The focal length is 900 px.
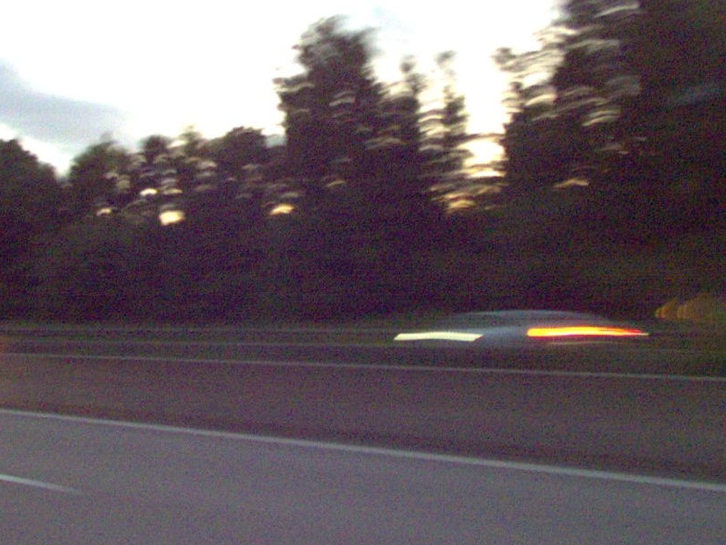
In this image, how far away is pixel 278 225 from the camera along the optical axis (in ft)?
147

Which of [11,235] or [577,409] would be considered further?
[11,235]

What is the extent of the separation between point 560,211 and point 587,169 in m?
4.60

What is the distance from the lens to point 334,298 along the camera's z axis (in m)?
42.0

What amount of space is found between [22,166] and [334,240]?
28.9 meters

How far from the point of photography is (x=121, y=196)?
196ft

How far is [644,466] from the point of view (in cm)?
882

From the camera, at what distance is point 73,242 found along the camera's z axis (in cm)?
5475

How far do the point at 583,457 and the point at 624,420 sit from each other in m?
0.53

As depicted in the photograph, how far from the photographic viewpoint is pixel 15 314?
189 ft

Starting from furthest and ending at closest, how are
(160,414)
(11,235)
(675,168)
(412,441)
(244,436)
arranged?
(11,235) → (675,168) → (160,414) → (244,436) → (412,441)

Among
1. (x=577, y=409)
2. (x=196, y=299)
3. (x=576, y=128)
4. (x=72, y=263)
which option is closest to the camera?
(x=577, y=409)

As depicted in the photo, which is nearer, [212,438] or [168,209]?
[212,438]

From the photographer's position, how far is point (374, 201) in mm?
43872

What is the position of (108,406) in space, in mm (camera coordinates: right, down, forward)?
(-3842, 1959, 13183)

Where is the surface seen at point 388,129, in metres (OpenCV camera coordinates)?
(1.08, -6.52, 43.17)

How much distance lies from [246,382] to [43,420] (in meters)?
3.49

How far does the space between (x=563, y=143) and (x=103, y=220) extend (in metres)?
31.8

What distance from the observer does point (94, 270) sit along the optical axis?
51.7 m

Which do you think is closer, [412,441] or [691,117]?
[412,441]

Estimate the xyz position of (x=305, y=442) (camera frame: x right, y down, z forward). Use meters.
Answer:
(-0.69, 1.93, 10.50)

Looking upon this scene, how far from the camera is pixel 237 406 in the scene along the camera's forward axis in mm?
11815

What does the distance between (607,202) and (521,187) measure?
200 inches
